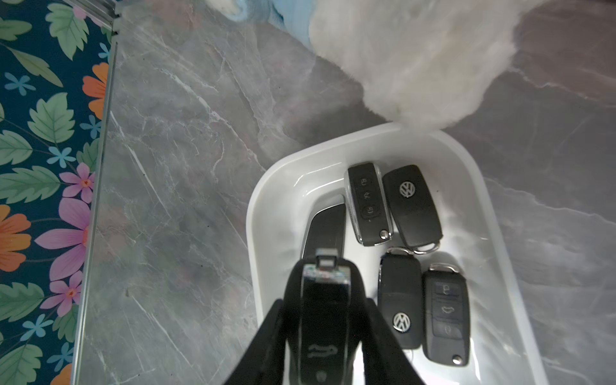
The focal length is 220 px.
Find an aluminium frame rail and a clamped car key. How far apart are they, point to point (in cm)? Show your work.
Aluminium frame rail: at (97, 200), depth ~ 32.3 cm
Clamped car key: at (320, 317), depth ~ 7.7 cm
Difference across the image ~ 33.0 cm
Depth difference = 32.3 - 7.7 = 24.6 cm
Distance = sqrt(difference across the image**2 + depth difference**2) = sqrt(33.0**2 + 24.6**2) = 41.2 cm
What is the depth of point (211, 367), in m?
0.238
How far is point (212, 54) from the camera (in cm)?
27.7
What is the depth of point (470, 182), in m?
0.132
